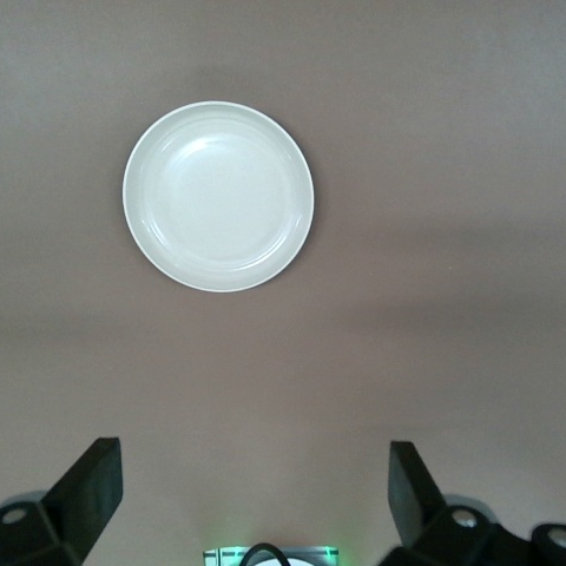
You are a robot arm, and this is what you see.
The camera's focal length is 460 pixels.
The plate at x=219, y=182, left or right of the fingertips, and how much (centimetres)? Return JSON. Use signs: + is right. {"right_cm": -6.1}
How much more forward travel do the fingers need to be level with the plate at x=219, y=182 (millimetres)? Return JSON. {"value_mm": 344}
